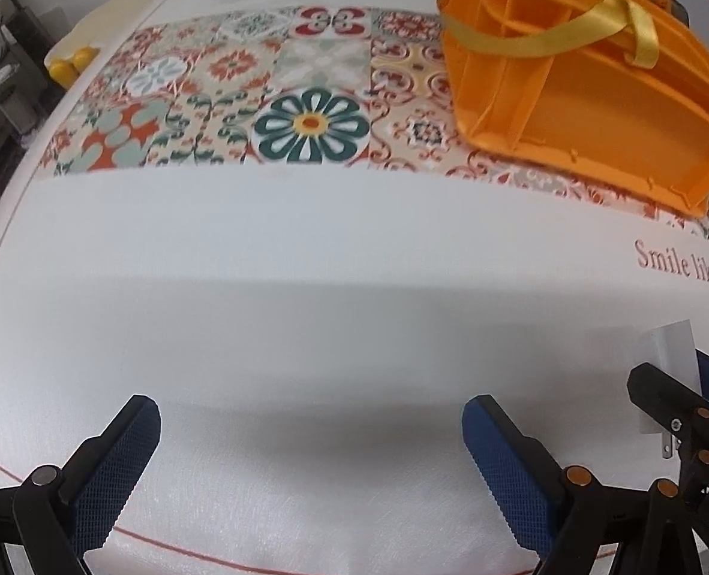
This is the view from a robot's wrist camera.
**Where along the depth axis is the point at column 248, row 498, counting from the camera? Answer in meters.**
Maybe 0.168 m.

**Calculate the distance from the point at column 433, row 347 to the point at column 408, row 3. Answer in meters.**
Approximately 0.445 m.

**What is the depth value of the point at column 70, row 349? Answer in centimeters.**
19.4 cm, roughly.

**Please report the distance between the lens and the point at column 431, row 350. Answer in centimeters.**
It's about 20.4 cm away.

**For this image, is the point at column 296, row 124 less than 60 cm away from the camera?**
Yes

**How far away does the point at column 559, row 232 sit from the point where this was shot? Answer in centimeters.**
Somewhere near 24.0 cm.

